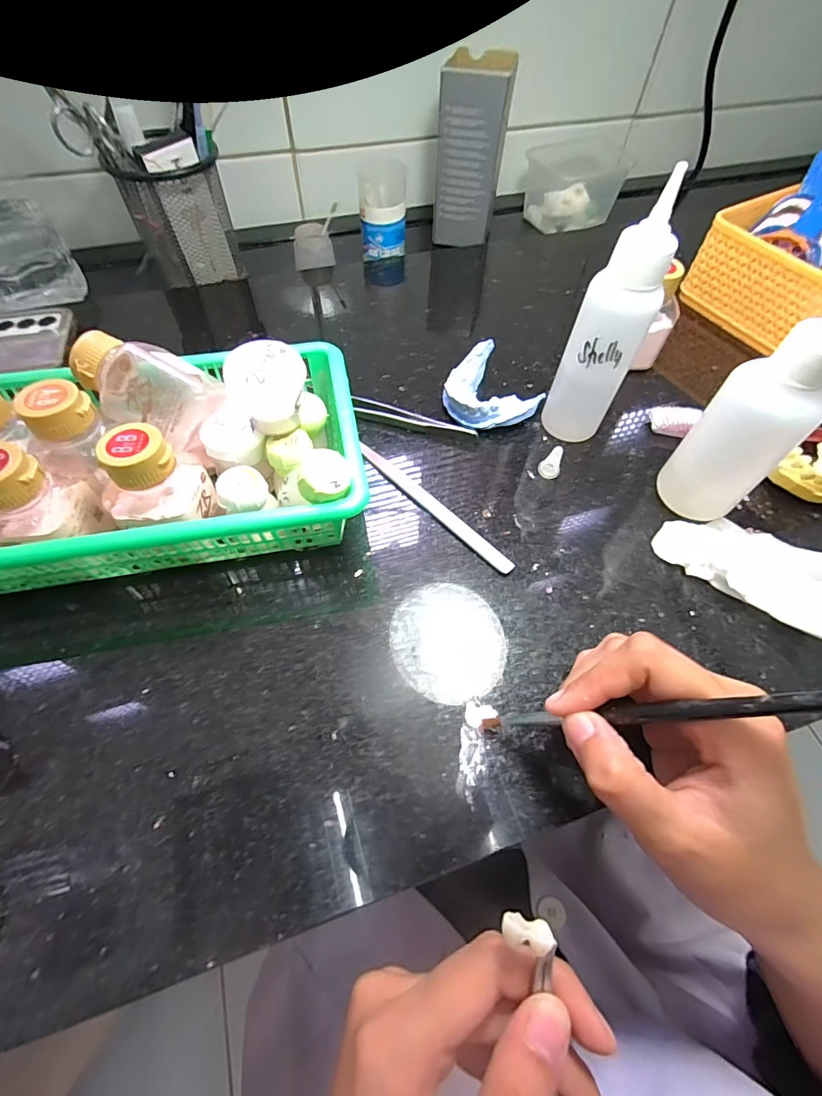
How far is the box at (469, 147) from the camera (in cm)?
43.6
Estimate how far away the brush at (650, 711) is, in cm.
15.5
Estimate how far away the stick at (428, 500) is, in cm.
28.6
